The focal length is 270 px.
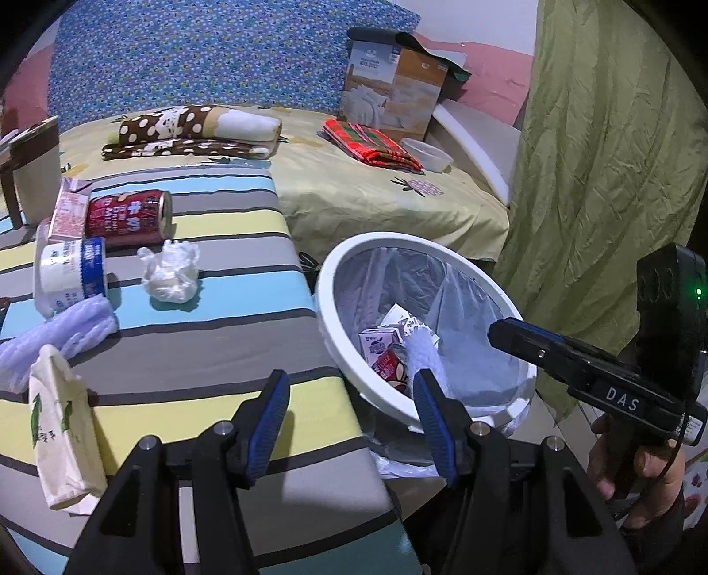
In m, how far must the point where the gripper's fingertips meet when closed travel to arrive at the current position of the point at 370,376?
0.048

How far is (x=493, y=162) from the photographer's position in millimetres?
889

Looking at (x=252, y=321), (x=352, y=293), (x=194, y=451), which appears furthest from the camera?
(x=352, y=293)

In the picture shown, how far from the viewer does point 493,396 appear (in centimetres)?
24.0

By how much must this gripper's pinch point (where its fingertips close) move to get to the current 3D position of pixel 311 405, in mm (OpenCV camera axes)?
(-23, 26, 27)

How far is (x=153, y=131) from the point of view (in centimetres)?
44.9

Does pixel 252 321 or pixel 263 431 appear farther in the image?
pixel 252 321

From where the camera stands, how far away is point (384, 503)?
125mm

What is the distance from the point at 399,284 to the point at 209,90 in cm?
131.1

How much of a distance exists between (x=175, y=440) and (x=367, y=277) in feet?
0.876

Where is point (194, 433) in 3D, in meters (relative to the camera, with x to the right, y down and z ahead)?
(-0.087, 0.071, 0.122)

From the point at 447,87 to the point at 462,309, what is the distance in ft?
4.259

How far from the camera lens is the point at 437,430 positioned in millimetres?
79

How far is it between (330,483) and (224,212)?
27.2cm

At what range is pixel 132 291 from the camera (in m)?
0.165

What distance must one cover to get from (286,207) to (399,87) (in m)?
0.853

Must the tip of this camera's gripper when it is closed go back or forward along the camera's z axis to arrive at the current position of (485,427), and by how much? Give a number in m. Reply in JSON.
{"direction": "back", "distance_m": 0.057}

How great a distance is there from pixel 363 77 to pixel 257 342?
1.313 meters

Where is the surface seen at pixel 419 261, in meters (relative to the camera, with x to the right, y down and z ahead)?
(0.090, -0.056, 0.340)

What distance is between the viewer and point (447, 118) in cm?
100.1

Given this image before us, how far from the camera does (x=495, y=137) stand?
84.3 cm

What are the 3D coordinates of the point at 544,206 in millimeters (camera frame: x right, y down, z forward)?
(674, -341, 723)

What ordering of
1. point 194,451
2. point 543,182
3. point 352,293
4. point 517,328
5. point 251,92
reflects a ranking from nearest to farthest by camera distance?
point 194,451, point 517,328, point 352,293, point 543,182, point 251,92

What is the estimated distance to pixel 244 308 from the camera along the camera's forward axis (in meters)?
0.190

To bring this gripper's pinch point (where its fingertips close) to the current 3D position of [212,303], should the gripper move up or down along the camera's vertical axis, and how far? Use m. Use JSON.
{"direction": "up", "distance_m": 0.036}

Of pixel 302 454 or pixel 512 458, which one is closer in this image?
pixel 512 458
